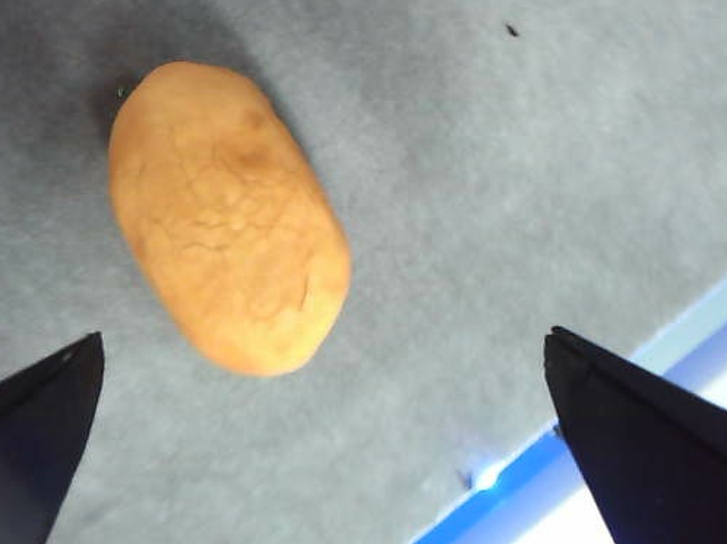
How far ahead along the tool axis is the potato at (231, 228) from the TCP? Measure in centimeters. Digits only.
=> 4.2
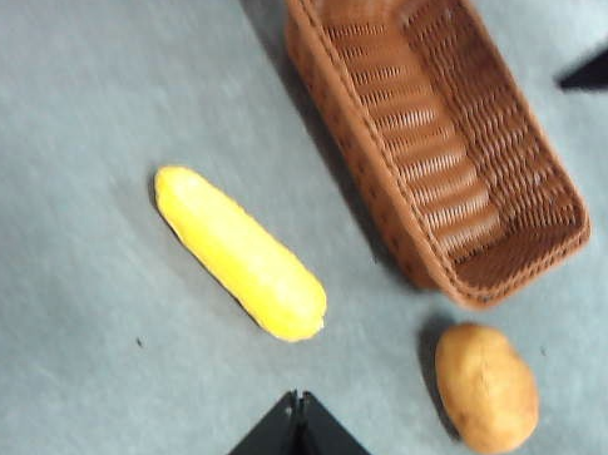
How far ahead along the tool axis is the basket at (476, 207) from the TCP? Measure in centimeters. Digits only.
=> 38.8
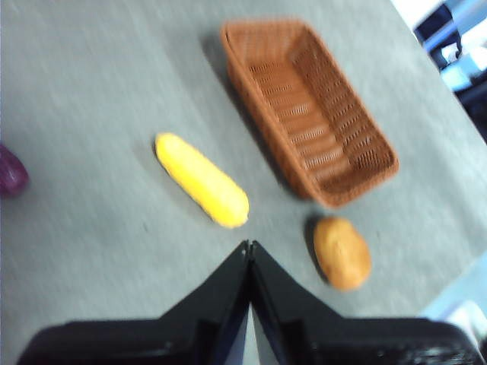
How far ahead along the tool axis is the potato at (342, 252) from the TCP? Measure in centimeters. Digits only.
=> 24.1
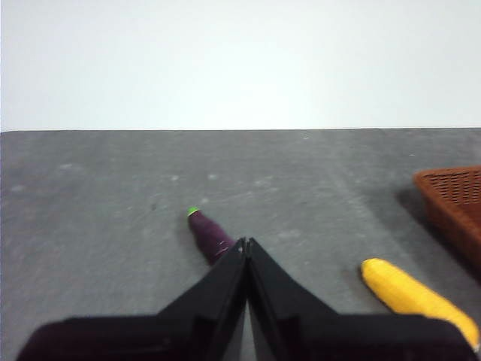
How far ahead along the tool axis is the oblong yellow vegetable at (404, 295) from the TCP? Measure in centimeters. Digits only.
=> 18.1
